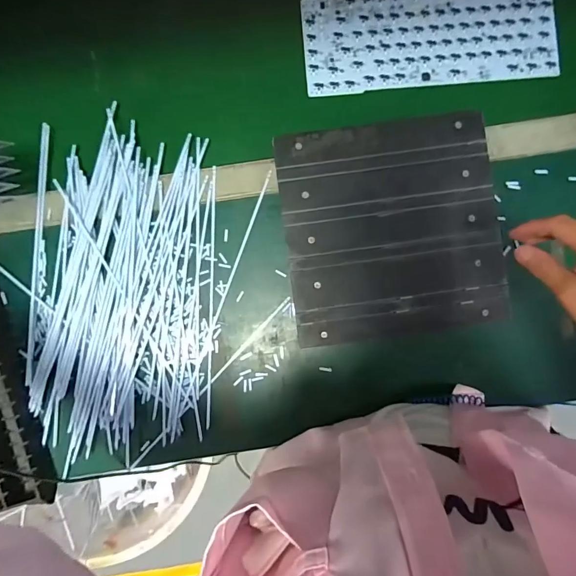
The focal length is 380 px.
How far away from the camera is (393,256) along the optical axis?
43.5 cm

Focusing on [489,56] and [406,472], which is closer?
[406,472]

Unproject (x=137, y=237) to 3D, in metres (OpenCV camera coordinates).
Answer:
(-0.177, -0.060, 0.457)

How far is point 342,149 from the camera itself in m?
0.434

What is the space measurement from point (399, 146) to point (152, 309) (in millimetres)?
347

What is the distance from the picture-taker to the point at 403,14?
0.455 m

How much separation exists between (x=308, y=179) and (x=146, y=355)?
0.281 meters

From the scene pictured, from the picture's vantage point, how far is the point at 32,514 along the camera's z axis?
771 mm

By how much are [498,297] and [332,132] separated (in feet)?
0.891

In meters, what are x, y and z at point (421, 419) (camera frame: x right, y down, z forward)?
(0.132, 0.130, 0.369)

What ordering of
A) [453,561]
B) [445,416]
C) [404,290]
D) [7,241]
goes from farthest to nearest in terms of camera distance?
[7,241] > [404,290] > [445,416] > [453,561]

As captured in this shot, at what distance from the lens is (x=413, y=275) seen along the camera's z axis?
43.1 cm

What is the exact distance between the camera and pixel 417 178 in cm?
43.6

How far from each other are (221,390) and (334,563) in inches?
11.52

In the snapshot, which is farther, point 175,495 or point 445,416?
point 175,495

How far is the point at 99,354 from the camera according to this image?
0.460 m

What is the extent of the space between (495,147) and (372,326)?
263mm

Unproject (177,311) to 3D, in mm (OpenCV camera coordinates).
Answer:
(-130, 27, 457)

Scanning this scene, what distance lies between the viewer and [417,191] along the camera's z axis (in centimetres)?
43.8

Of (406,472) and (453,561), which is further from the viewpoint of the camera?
(406,472)

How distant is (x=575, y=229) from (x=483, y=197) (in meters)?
0.182

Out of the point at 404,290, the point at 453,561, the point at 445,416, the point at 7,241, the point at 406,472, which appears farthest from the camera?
the point at 7,241

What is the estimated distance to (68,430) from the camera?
1.510 ft
